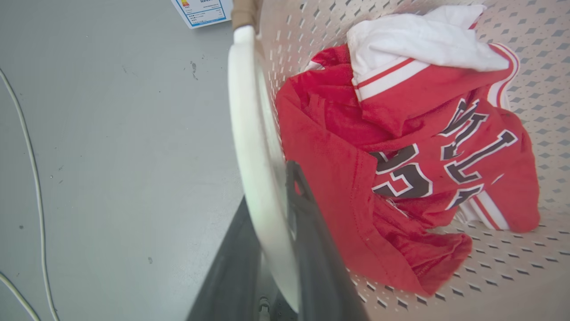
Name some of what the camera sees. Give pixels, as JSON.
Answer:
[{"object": "crumpled red jersey", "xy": [392, 129]}]

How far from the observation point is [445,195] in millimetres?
192

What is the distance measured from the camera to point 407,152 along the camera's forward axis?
18.4 centimetres

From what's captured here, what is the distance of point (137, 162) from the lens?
0.925ft

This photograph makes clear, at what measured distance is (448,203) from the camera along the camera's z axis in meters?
0.190

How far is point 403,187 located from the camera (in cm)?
18.9

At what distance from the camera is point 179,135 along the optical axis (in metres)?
0.280
